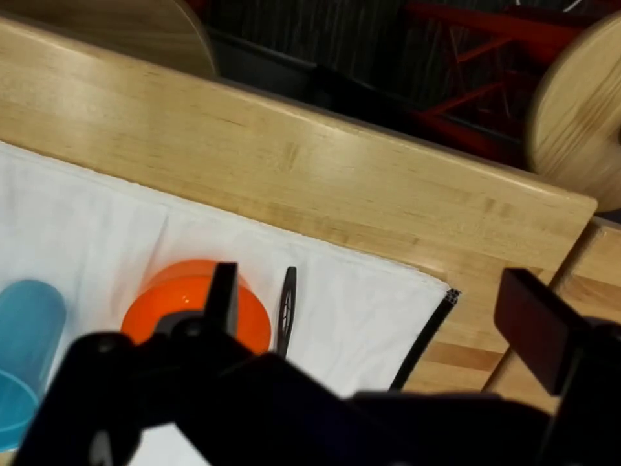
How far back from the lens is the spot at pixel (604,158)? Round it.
~81 centimeters
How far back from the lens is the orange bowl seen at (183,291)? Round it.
~37 centimeters
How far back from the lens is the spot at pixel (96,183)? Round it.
~35 centimeters
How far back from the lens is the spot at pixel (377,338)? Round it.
~46 centimeters
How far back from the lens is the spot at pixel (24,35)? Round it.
~31 centimeters
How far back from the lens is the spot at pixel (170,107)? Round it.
~34 centimeters
